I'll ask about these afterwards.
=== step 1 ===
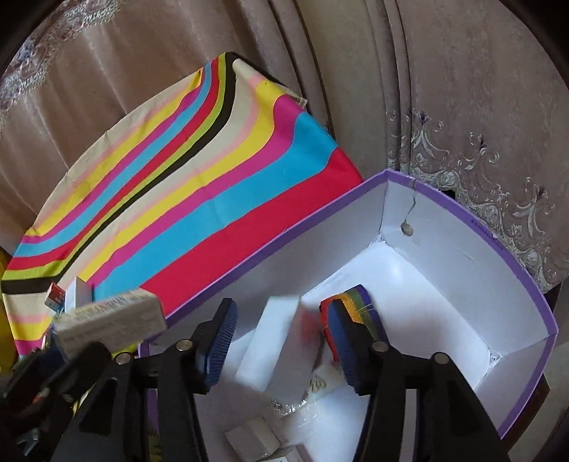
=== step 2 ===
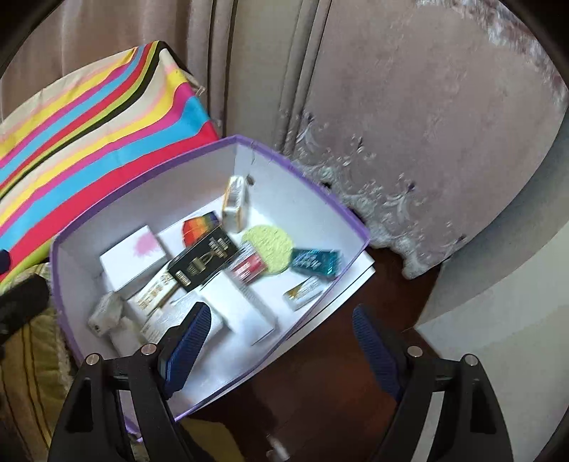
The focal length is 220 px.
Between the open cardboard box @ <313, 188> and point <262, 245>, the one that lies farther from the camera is point <262, 245>.
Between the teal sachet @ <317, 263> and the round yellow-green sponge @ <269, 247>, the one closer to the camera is the teal sachet.
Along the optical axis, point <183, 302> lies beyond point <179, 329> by 112 millimetres.
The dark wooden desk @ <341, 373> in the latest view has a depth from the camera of 694 millimetres.
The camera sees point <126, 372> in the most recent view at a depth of 59 millimetres.
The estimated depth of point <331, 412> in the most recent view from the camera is 608 millimetres.
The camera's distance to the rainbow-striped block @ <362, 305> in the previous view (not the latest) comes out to 201 millimetres.
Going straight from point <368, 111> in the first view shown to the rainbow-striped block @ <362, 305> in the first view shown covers 755 millimetres.
